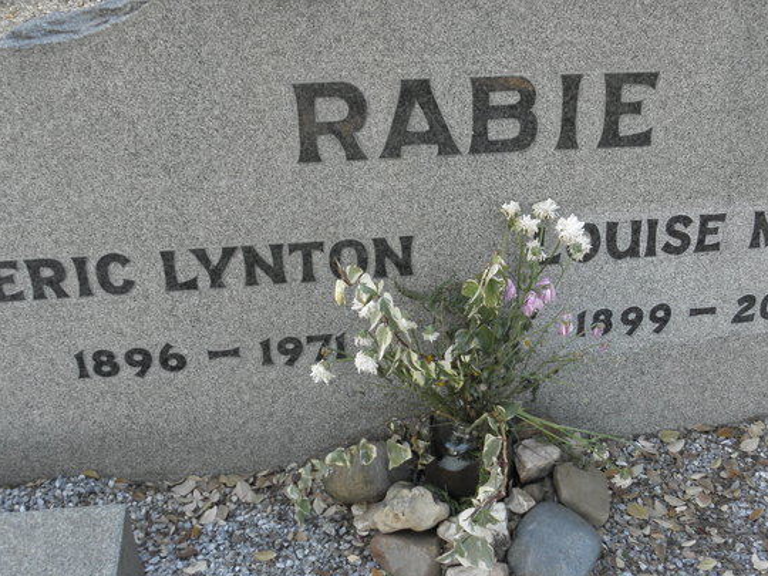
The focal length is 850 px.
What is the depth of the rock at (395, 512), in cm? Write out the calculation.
Edge pixels: (352, 510), (449, 506)
Physical size ≈ 17.2 cm
Apparent size = √((449 − 352)² + (510 − 506)²) = 97 px
Distance from the camera = focal length × physical size ÷ apparent size = 850 × 17.2 ÷ 97 = 150.7 cm
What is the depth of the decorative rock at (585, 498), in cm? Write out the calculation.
Edge pixels: (553, 469), (611, 509)
Physical size ≈ 12.9 cm
Apparent size = √((611 − 553)² + (509 − 469)²) = 70 px
Distance from the camera = focal length × physical size ÷ apparent size = 850 × 12.9 ÷ 70 = 156.6 cm
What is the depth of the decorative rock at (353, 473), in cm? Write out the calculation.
Edge pixels: (324, 491), (387, 454)
Physical size ≈ 13.3 cm
Apparent size = √((387 − 324)² + (491 − 454)²) = 73 px
Distance from the camera = focal length × physical size ÷ apparent size = 850 × 13.3 ÷ 73 = 154.9 cm
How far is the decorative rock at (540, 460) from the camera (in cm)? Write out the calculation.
Edge pixels: (512, 457), (562, 457)
Physical size ≈ 9.4 cm
Apparent size = 562 − 512 = 50 px
Distance from the camera = focal length × physical size ÷ apparent size = 850 × 9.4 ÷ 50 = 159.8 cm
